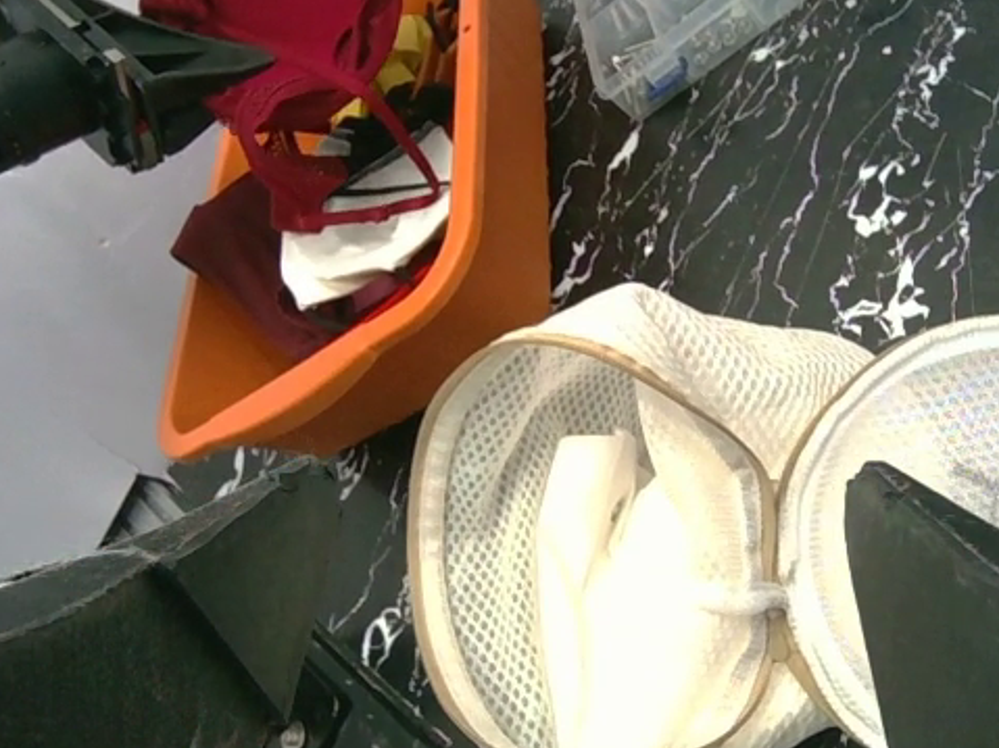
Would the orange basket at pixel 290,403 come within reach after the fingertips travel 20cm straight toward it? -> Nope.
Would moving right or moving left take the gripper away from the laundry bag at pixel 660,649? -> Left.
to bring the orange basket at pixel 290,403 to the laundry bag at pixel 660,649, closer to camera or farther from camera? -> Closer.
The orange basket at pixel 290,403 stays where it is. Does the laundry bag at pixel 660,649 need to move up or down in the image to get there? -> Up.
